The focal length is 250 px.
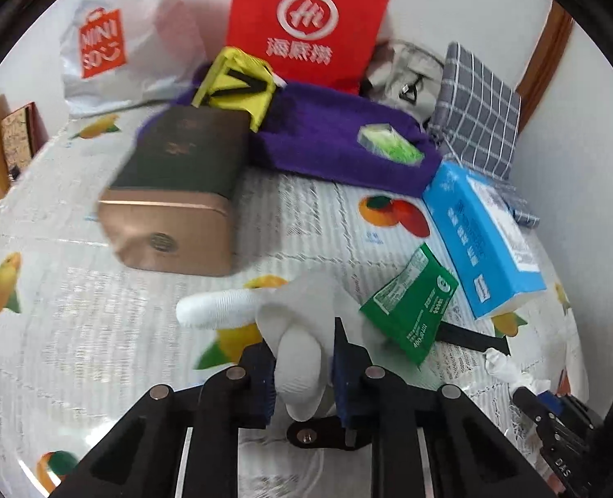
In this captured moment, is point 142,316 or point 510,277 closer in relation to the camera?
point 142,316

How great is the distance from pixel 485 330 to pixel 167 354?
0.255 metres

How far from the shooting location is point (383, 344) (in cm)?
15.0

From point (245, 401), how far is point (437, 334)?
6.16 inches

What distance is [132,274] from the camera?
0.459 ft

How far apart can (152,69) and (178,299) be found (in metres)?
0.314

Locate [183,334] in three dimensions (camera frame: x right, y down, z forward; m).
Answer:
(-0.071, 0.049, 0.128)

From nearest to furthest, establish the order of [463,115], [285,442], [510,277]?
[285,442] < [510,277] < [463,115]

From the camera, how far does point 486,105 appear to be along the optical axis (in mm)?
320

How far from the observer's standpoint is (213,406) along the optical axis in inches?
2.27

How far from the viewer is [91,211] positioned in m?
0.158

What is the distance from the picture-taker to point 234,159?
0.444 ft

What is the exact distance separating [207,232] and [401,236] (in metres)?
0.173

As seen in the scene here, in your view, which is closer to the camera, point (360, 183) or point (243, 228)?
point (243, 228)

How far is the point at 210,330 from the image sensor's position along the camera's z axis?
134 mm

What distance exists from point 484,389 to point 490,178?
422mm

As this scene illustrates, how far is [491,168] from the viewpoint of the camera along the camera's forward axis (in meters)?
0.404

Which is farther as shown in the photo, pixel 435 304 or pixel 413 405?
pixel 435 304

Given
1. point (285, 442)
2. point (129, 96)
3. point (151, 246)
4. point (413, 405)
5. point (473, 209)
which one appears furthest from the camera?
point (129, 96)

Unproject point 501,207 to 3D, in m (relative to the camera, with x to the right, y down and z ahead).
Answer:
(0.211, -0.048, 0.212)

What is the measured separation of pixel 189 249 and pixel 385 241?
15.8cm

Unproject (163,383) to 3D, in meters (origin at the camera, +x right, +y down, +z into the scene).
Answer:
(-0.078, 0.072, 0.107)

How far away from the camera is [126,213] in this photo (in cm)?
10.4
